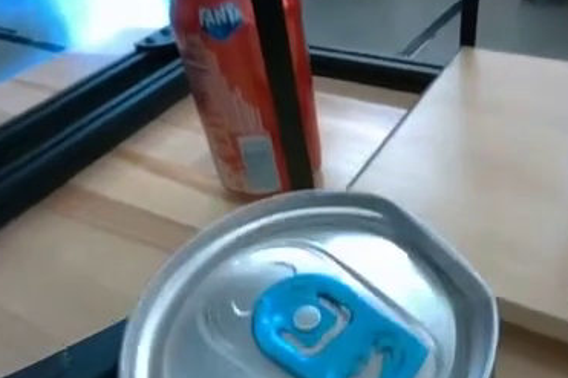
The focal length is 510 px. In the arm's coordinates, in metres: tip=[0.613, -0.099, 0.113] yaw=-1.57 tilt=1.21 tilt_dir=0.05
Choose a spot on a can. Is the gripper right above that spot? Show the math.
Can: pixel (313, 334)
Going straight down, the gripper lands at: (406, 311)
Offset right in the image ≈ -0.014 m
Offset up in the image ≈ -0.023 m
Image right, in the arm's axes = (cos(yaw), sin(yaw)) = (cos(-1.57), sin(-1.57)) = (0.001, -1.000)
Image up, in the arm's axes = (-sin(yaw), cos(yaw)) = (1.000, 0.001)
Move = offset right · image right + offset up · image up = -0.014 · (0.001, -1.000) + (-0.023) · (1.000, 0.001) = (-0.023, 0.014) m
New position = tip + move = (0.613, -0.099) + (-0.023, 0.014) = (0.590, -0.085) m
Distance to move = √((-0.023)² + 0.014²) = 0.027 m
Lined up (within 0.02 m)? 0.027 ≥ 0.02, so no
